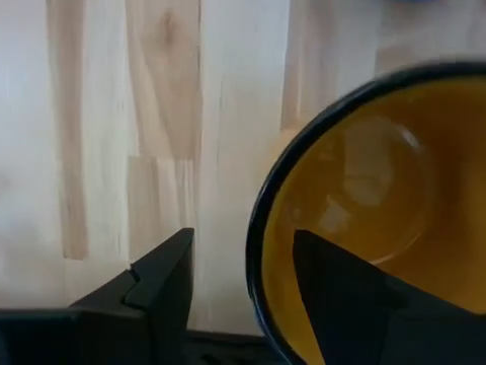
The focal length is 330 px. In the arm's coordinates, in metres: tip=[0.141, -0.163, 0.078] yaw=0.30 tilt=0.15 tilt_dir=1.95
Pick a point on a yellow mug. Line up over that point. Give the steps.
Yellow mug: pixel (395, 193)
Spot straight below the gripper: (234, 188)
Offset right in the picture ≈ 0.088 m
Offset up in the picture ≈ 0.000 m
Picture right, in the arm's axes = (cos(yaw), sin(yaw)) = (cos(0.30), sin(0.30)) = (0.955, 0.296)
Picture up, in the arm's axes = (-sin(yaw), cos(yaw)) = (-0.296, 0.955)
Move = offset right × picture right + offset up × picture up = 0.088 × (0.955, 0.296) + 0.000 × (-0.296, 0.955) = (0.084, 0.026) m
New position = tip + move = (0.141, -0.163) + (0.084, 0.026) = (0.225, -0.137) m
Length of the move = √(0.084² + 0.026²) = 0.088 m
Lined up before moving (within 0.02 m)? 0.088 ≥ 0.02, so no
